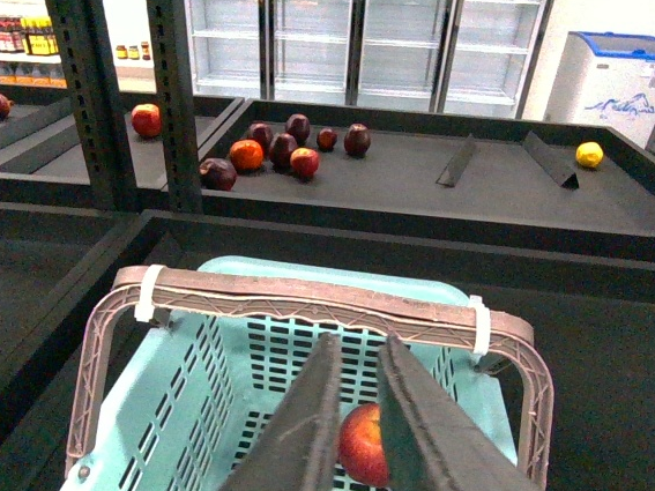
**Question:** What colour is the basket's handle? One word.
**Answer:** Brown

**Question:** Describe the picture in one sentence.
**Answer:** A blurry gripper reaches toward a round red fruit in a pale mint-green basket with a brown handle, in front of dark store displays holding a few fruits and empty white shelves behind.

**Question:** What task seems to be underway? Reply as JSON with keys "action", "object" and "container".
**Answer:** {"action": "picking or placing", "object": "red fruit", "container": "basket"}

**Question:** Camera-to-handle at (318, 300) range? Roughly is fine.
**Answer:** approximately 28 centimeters

